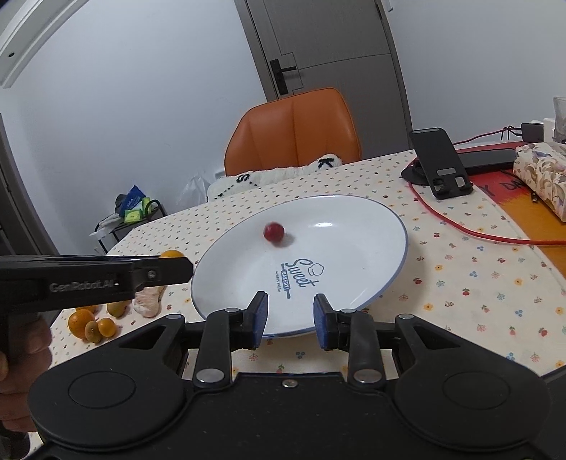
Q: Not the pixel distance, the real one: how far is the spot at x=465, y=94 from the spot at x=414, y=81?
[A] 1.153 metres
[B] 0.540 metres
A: B
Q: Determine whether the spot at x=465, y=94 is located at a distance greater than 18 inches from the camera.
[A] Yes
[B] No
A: A
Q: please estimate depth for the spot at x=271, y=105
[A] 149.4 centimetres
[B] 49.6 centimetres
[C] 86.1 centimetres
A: C
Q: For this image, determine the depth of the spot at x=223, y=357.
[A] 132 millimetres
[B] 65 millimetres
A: B
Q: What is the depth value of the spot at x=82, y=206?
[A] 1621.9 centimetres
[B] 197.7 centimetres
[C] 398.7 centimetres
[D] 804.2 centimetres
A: B
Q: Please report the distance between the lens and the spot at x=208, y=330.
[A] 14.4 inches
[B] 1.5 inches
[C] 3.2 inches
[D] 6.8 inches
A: C
